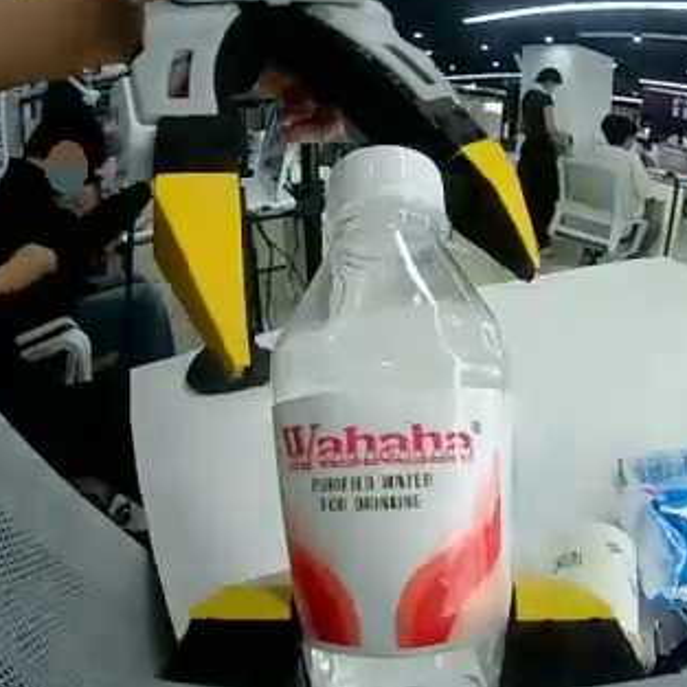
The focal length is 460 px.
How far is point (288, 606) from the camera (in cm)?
8.7
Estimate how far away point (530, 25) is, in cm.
393.2
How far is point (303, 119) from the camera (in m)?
0.171
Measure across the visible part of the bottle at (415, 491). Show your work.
Physical size: about 4.5 cm
Opposite edges: (282, 497), (508, 488)
Apparent size = sqrt((508 - 282)^2 + (497 - 488)^2) = 226 px
